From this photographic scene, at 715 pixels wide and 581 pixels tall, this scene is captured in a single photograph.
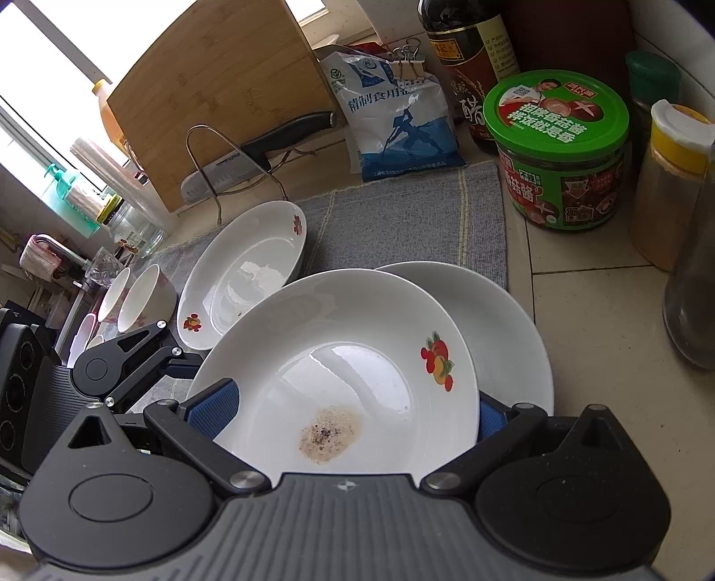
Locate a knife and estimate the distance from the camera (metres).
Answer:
(255, 156), 0.368 metres

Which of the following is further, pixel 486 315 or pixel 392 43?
pixel 392 43

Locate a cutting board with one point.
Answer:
(224, 94)

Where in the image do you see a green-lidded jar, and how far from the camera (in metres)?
[559, 152], 0.141 metres

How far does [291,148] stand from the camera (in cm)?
35.4

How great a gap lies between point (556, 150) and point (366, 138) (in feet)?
0.656

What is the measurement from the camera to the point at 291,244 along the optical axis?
1.085ft

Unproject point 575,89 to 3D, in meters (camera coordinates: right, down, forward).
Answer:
(0.151, -0.139, 0.148)

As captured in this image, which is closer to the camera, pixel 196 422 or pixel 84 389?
pixel 196 422

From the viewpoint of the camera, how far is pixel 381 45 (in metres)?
0.304

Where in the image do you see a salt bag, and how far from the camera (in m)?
(398, 116), 0.271 m

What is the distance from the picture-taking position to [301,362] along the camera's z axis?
0.188 metres

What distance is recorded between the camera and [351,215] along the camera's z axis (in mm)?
319

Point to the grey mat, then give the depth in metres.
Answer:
[402, 214], 0.280 metres

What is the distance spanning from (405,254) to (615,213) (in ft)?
0.557

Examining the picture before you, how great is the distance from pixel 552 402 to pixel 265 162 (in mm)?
384

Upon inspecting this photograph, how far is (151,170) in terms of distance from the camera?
444 millimetres

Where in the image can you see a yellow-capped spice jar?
(670, 178)

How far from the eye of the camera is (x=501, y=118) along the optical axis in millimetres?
171

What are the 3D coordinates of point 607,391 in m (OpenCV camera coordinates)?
(0.142, 0.049, 0.134)

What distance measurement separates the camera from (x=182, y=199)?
472mm

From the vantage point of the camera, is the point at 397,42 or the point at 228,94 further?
the point at 228,94

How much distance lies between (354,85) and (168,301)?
0.341m
